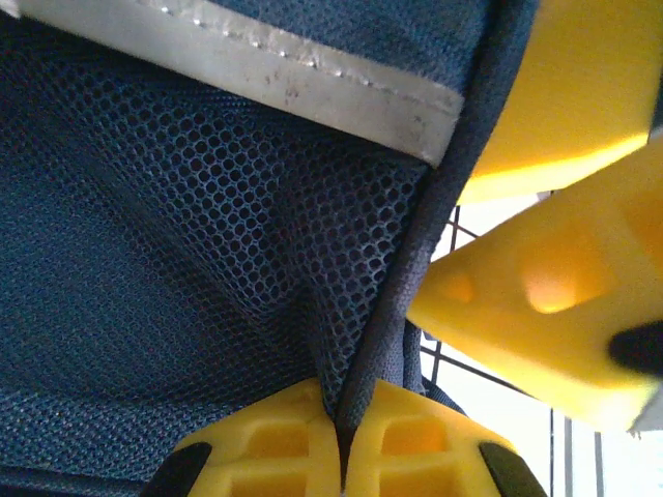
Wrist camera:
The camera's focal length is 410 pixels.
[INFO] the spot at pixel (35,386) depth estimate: 9 centimeters.
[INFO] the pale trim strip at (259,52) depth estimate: 6 centimeters.
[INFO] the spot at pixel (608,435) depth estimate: 30 centimeters.
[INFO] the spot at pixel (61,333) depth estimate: 9 centimeters.
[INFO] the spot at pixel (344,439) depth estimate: 7 centimeters.
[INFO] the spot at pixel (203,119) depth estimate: 7 centimeters.
